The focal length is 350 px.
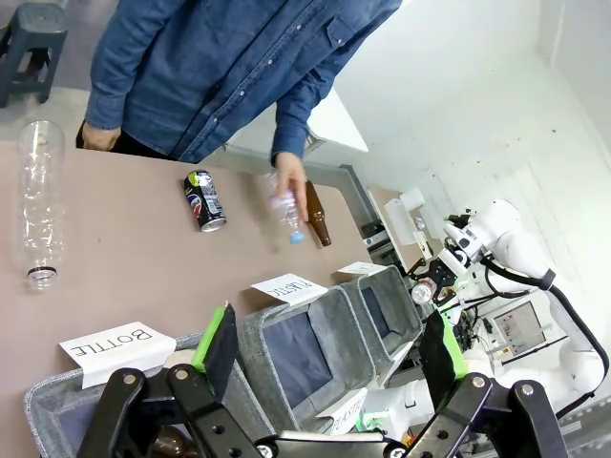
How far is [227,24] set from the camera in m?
0.51

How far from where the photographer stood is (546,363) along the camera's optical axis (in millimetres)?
2637

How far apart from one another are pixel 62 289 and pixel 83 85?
1639 millimetres

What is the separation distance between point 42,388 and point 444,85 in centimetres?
364.5

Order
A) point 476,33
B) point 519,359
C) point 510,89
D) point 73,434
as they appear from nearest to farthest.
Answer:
point 73,434 → point 476,33 → point 519,359 → point 510,89

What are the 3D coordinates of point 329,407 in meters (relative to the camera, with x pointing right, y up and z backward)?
(0.045, -0.325, -0.592)

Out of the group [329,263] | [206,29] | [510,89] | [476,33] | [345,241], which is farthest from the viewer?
[510,89]

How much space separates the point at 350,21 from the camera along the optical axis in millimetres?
571

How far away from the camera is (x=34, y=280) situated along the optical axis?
0.34 metres

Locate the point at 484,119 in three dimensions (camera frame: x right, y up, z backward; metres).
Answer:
(1.893, 1.213, -3.208)

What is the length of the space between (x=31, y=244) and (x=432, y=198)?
11.995ft

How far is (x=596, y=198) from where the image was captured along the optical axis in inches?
99.74

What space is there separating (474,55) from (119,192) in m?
3.29

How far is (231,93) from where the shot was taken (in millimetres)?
633

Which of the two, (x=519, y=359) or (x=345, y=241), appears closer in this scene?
(x=345, y=241)

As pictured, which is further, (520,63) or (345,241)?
(520,63)

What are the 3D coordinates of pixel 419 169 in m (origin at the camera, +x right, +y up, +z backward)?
(1.252, 0.713, -3.640)

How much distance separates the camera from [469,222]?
0.81 metres

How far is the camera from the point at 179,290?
1.781 feet

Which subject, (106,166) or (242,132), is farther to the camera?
(242,132)

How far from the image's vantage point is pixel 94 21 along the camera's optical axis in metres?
1.17

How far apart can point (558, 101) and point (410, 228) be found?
2.39 meters

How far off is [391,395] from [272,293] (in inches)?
22.93
